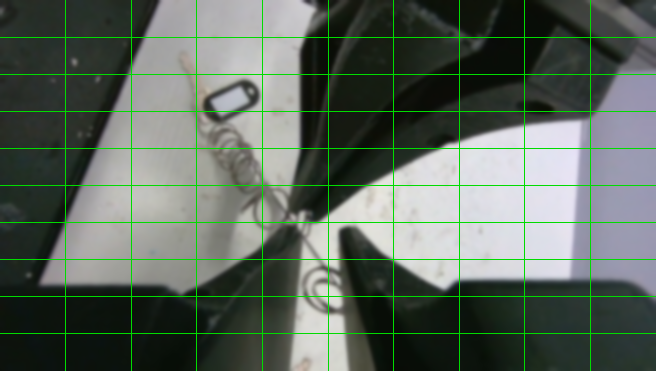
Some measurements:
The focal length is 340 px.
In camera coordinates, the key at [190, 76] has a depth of 9.6 inches.
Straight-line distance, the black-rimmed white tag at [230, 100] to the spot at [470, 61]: 8.5 inches.
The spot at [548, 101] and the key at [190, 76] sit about 9.3 inches from each other.
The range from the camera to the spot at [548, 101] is 2.5 inches.
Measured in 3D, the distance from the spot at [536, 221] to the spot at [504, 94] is 21.0 inches.
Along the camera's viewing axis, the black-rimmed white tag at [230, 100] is 10.2 inches out.
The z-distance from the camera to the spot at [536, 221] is 20.1 inches.
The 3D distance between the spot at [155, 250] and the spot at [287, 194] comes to 4.2 inches.
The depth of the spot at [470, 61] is 2.9 inches.
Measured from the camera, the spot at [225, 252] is 9.9 inches away.
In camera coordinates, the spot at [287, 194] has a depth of 11.1 inches.
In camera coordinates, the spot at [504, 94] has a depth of 2.7 inches.
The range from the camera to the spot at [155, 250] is 8.9 inches.
